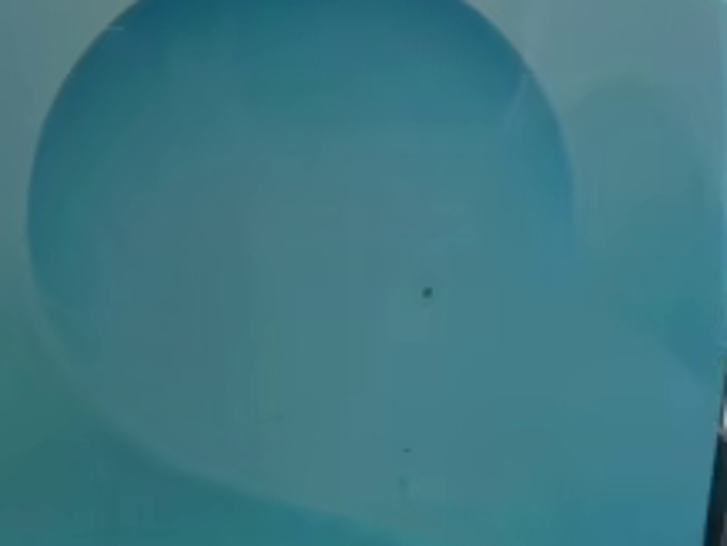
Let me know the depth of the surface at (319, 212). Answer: around 83 mm
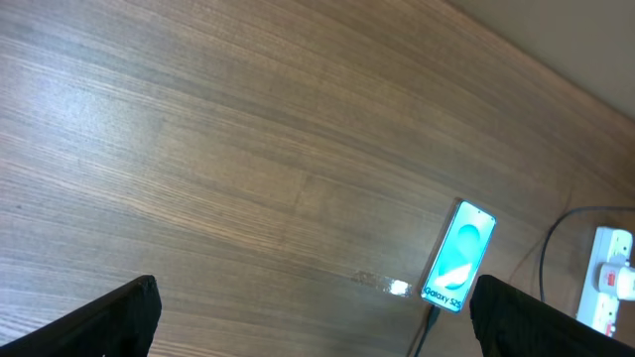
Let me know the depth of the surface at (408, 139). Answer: around 420 mm
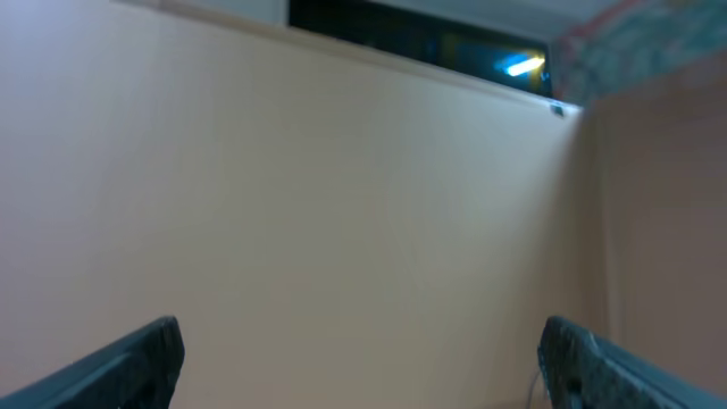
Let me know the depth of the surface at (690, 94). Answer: around 855 mm
